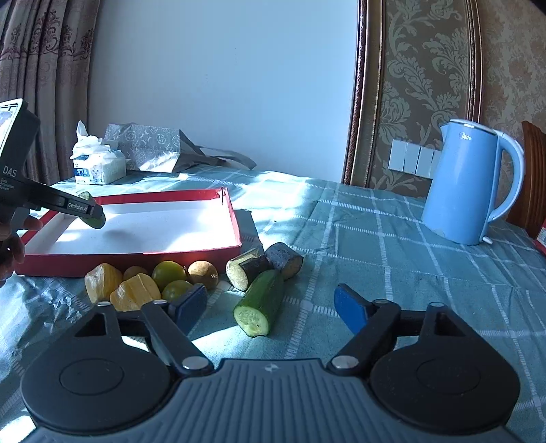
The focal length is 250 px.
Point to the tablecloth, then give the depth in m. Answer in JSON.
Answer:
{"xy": [392, 259], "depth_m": 0.332}

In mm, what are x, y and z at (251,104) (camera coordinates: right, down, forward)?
(-65, -417, 793)

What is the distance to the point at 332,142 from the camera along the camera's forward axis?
763 millimetres

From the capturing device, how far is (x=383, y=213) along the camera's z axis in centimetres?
48.6

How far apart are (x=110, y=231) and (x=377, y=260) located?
0.392 m

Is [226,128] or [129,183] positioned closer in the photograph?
[129,183]

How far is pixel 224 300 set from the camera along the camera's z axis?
0.796 ft

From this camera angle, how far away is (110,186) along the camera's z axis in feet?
1.737

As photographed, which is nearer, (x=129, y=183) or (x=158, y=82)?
(x=129, y=183)

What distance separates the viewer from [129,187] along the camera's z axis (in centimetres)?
53.0

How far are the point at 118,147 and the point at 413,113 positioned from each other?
2.774 feet

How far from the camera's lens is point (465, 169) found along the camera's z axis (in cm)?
36.5

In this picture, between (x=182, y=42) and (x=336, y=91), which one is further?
(x=182, y=42)

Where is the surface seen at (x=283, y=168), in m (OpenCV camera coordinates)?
(0.044, -0.199, 0.845)

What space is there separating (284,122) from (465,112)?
591 millimetres

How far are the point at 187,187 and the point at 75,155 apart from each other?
365 mm

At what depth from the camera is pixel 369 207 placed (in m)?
0.513

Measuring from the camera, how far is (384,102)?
1.997 ft
